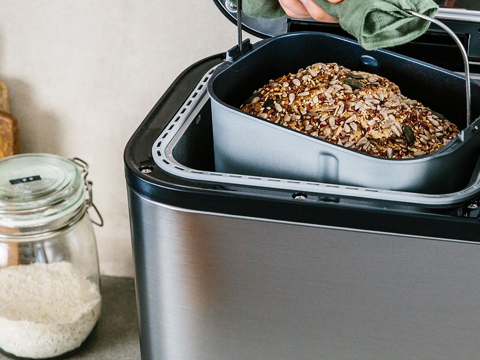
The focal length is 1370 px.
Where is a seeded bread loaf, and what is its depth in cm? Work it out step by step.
Position in the image: (352, 112)
Opposite edges: (255, 91), (456, 134)
Apparent span = √((456 − 255)² + (134 − 91)²) = 206 px
True span ≈ 13.7 cm
Depth = focal length × true span / apparent span = 1370 × 13.7 / 206 = 91.1 cm
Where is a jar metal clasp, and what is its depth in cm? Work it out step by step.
Position in the image: (88, 191)
Opposite edges: (78, 157), (98, 226)
Apparent span = √((98 − 78)² + (226 − 157)²) = 72 px
True span ≈ 6.4 cm
Depth = focal length × true span / apparent span = 1370 × 6.4 / 72 = 121.8 cm
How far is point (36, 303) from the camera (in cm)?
113.8
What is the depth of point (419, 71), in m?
0.967
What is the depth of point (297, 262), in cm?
86.0
